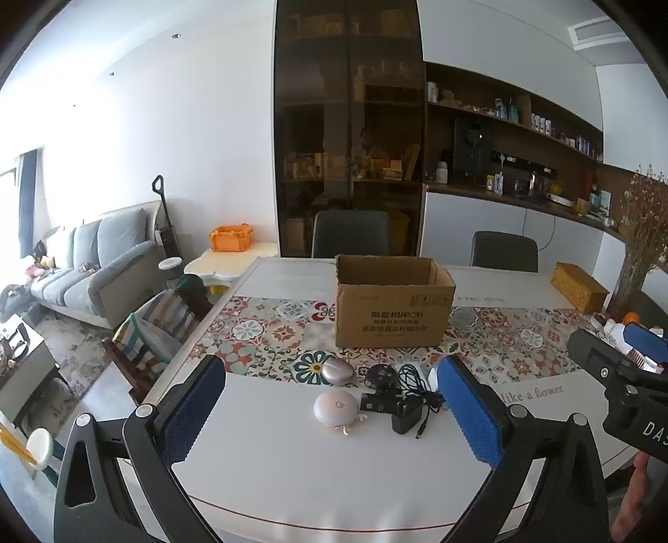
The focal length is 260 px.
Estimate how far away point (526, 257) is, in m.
0.88
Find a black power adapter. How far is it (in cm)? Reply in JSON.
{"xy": [407, 413], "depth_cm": 32.9}
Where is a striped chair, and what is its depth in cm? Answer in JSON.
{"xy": [155, 333], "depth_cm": 51.0}
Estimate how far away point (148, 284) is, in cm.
178.3
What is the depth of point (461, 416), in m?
0.08
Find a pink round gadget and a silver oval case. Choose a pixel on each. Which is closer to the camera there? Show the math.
Pink round gadget: pixel (336, 409), depth: about 35.7 cm
Silver oval case: pixel (336, 371), depth: about 43.7 cm
Compare the depths: 35.7 < 43.7
Closer to the camera: pink round gadget
